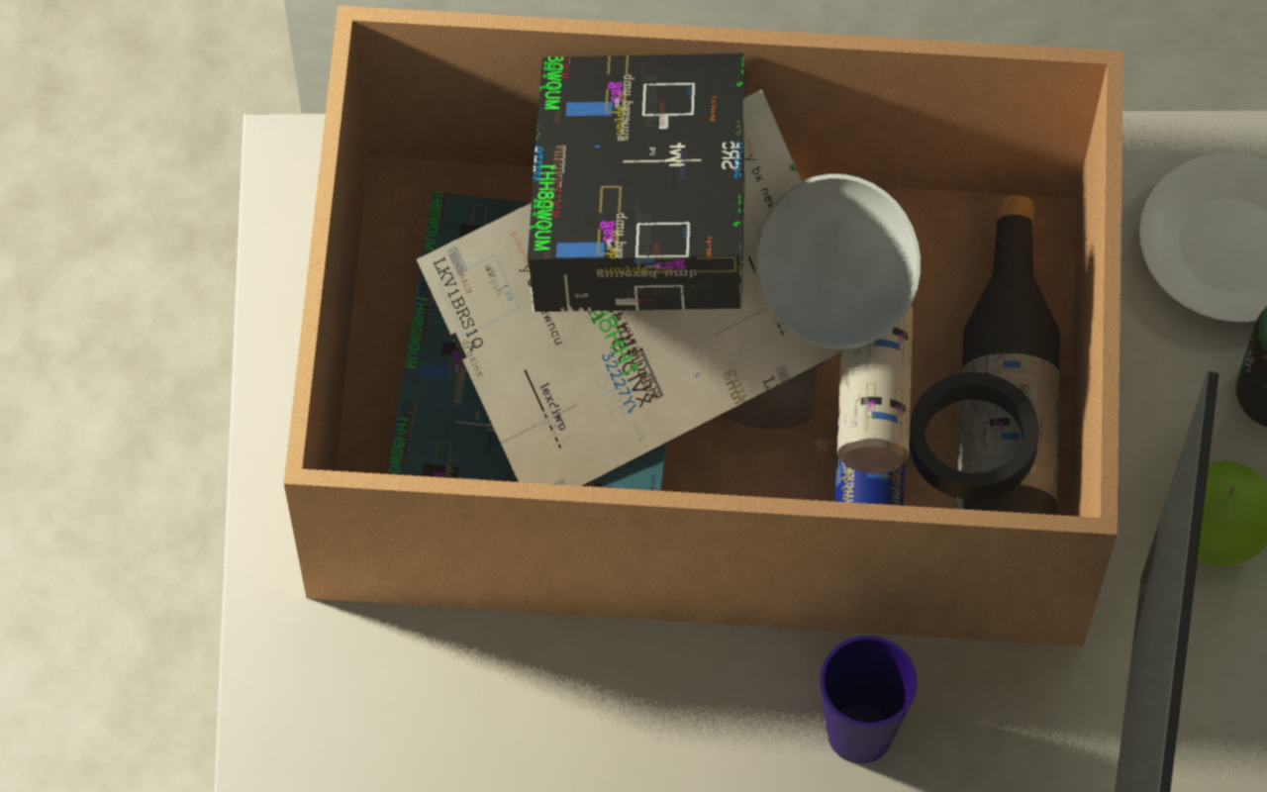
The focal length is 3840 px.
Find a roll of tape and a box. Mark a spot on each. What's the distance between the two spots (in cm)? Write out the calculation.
Roll of tape: pixel (974, 391), depth ≈ 293.9 cm
Box: pixel (638, 183), depth ≈ 283.8 cm
Difference across the image ≈ 30.0 cm
Depth difference = 293.9 − 283.8 = 10.1 cm
Straight-line distance = √(difference across the image² + depth difference²) = √(30.0² + 10.1²) = 31.7 cm
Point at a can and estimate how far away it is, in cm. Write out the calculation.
Location: (876, 402)
Edges: (840, 387), (909, 389)
Span in pixels = √((909 − 840)² + (389 − 387)²) = 69 px
Actual span ≈ 5.2 cm
Distance from the camera = focal length × actual span / span in pixels = 3840 × 5.2 / 69 = 289.4 cm
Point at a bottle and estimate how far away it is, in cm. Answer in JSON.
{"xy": [1018, 355], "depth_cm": 296.5}
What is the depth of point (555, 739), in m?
2.914
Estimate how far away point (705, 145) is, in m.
2.862
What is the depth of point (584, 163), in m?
2.856
